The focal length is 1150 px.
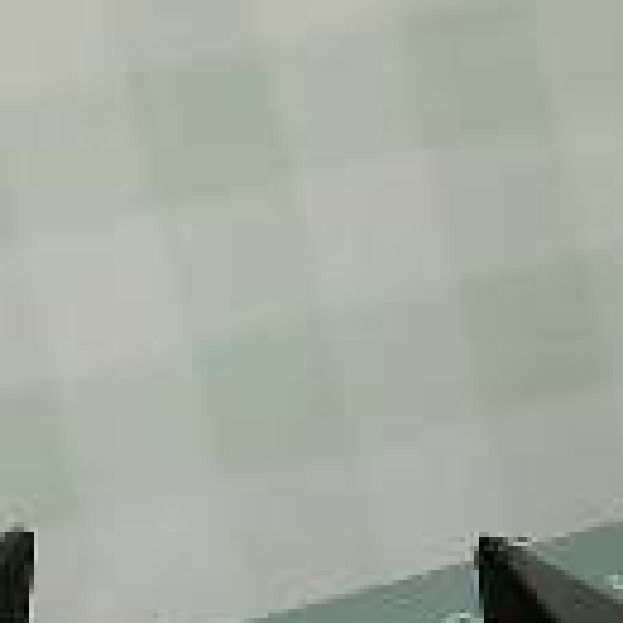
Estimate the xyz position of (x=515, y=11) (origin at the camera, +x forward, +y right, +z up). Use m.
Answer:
(0.335, 0.057, 0.085)

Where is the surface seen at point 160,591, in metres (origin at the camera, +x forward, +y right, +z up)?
(0.310, -0.041, -0.077)

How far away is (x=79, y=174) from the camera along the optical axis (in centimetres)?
31.4

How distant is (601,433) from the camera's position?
0.332m

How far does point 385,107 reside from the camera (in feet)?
1.076

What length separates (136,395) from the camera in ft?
1.025

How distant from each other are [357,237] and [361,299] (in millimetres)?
17

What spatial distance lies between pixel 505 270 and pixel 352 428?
6.3 cm

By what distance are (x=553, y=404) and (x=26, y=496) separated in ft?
0.491

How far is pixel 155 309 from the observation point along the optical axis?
0.315 metres

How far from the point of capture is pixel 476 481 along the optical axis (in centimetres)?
32.5

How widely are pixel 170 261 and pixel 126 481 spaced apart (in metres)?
0.062

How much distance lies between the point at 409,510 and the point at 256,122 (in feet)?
0.381

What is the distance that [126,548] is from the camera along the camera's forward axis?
12.18 inches

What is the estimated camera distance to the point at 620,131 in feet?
1.108

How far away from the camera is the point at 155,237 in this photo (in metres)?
0.316

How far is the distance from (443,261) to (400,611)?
99mm

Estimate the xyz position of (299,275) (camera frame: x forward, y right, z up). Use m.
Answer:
(0.321, -0.003, 0.010)
